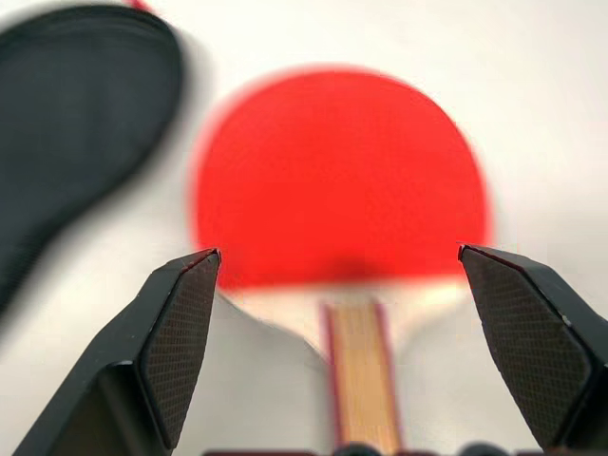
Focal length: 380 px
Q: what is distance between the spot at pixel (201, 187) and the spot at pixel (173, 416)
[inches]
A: 5.0
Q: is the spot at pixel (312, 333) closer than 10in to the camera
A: yes
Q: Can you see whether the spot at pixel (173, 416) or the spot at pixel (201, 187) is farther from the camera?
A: spot at pixel (201, 187)
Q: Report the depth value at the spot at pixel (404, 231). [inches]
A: 6.8
